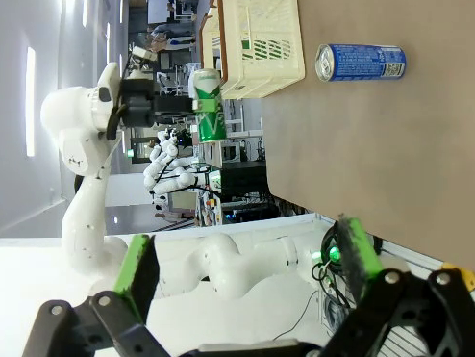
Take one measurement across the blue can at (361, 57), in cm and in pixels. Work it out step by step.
Actual size ≈ 5.0 cm
Edge pixels: (361, 45), (361, 80)
Size in pixels = 80 - 45 = 35 px
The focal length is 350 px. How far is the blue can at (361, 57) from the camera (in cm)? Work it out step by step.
Depth = focal length * actual size / size in pixels = 350 * 5.0 / 35 = 50.0 cm
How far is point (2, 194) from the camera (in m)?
2.314
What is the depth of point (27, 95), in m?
2.841
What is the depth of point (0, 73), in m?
2.356
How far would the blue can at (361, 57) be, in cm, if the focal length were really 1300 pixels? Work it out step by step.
Depth = focal length * actual size / size in pixels = 1300 * 5.0 / 35 = 185.7 cm
